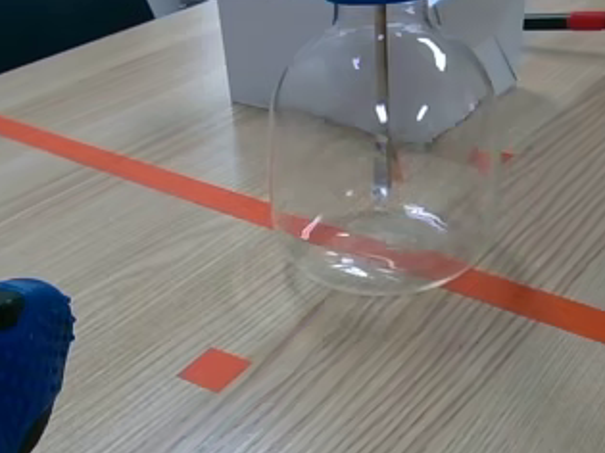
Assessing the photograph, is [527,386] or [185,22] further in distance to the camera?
[185,22]

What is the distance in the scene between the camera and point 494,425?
0.786 feet

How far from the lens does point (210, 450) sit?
0.777ft

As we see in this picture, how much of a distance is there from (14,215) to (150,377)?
0.538ft

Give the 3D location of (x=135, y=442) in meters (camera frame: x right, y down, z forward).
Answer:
(-0.055, 0.071, 0.242)

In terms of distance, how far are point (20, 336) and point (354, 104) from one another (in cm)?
19.3

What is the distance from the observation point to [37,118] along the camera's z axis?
0.515 metres

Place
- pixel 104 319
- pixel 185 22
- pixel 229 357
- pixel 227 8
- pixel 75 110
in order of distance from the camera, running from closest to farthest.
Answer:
pixel 229 357 → pixel 104 319 → pixel 227 8 → pixel 75 110 → pixel 185 22

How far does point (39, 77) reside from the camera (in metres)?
0.590

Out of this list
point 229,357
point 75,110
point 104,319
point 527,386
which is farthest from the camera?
point 75,110

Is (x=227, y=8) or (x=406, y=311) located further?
(x=227, y=8)

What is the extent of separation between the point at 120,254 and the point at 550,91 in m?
0.302

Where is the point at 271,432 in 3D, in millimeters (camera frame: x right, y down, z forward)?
(-10, 68, 242)

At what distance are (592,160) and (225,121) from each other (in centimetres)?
22.0

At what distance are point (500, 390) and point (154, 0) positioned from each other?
239.8cm

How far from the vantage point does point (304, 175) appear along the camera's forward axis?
0.285 meters

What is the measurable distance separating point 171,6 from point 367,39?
236.0 cm

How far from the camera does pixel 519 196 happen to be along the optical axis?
0.377 metres

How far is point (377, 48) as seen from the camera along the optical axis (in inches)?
10.71

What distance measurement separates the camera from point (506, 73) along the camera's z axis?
49.5cm

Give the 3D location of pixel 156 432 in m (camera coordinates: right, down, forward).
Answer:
(-0.049, 0.069, 0.245)

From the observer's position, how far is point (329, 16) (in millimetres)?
439

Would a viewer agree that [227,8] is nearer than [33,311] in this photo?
No
